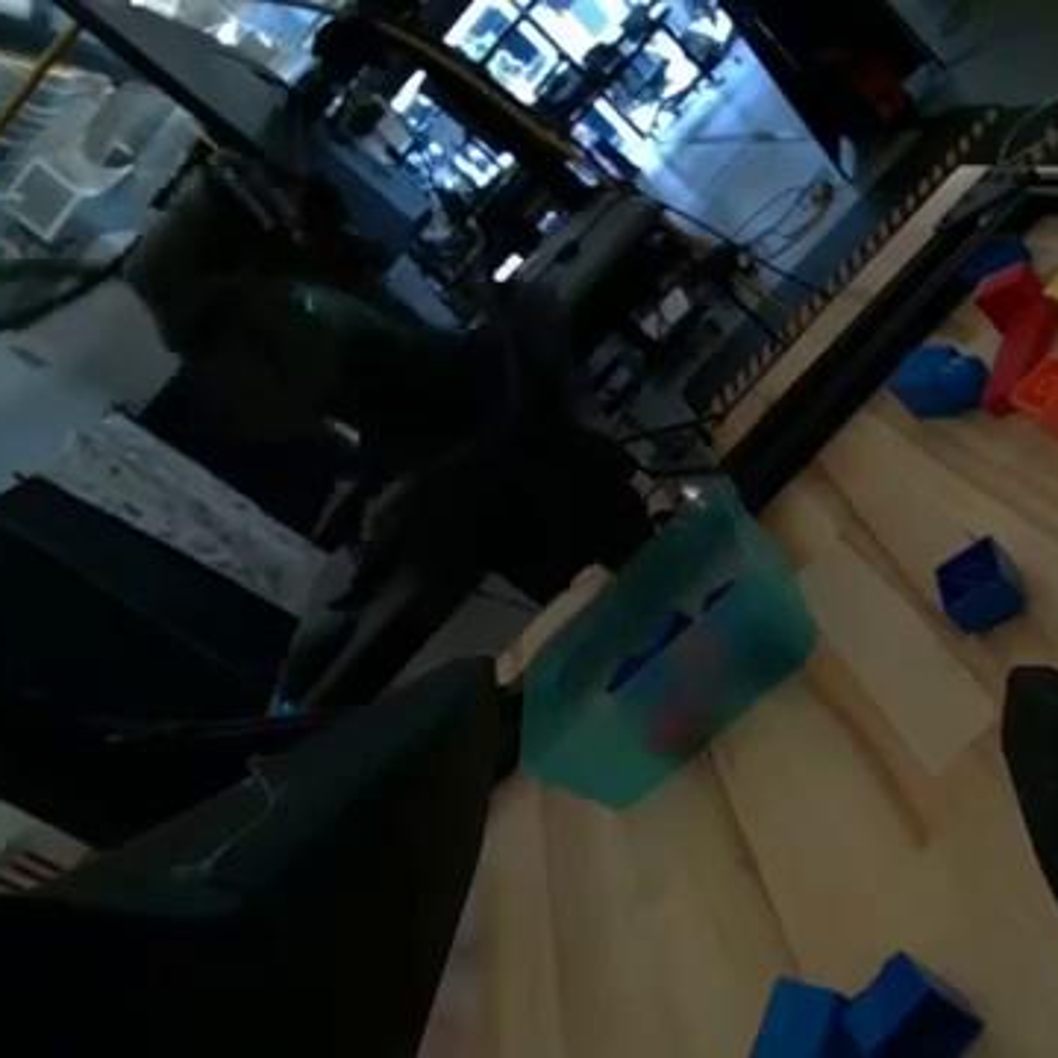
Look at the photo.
the small blue block seen at 980,583 distance from viewpoint (millimetres) = 428
the small blue block seen at 980,583 width across (millimetres) = 35
range to the red block seen at 1033,324 (millimetres) = 543
